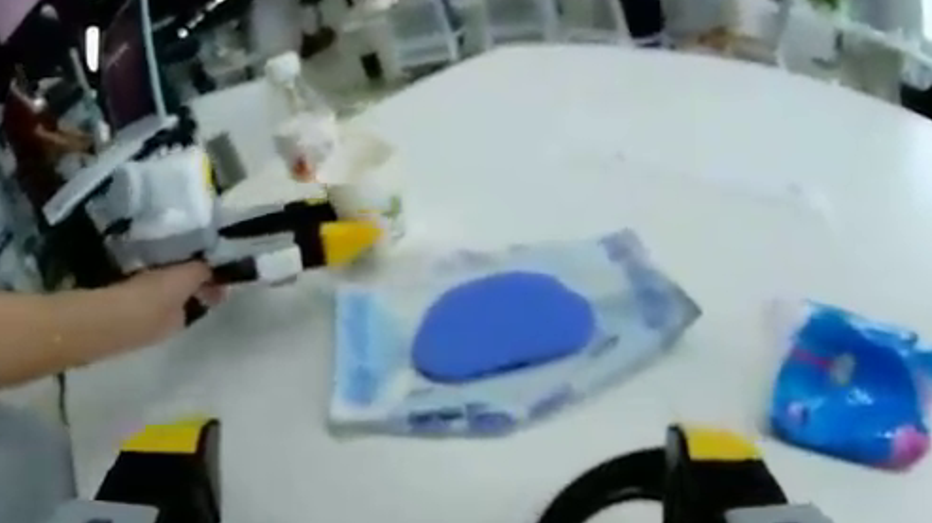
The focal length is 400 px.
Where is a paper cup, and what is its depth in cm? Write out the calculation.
Location: (365, 191)
Endpoints: (327, 192), (400, 185)
Apparent size = √((400 − 327)² + (192 − 185)²) = 73 px
Real size ≈ 5.6 cm
Distance from the camera = focal length × real size ÷ apparent size = 400 × 5.6 ÷ 73 = 30.7 cm
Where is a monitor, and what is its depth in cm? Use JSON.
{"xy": [129, 84], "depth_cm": 50.2}
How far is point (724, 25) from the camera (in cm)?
145.7
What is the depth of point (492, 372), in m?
0.21
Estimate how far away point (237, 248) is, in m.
0.26
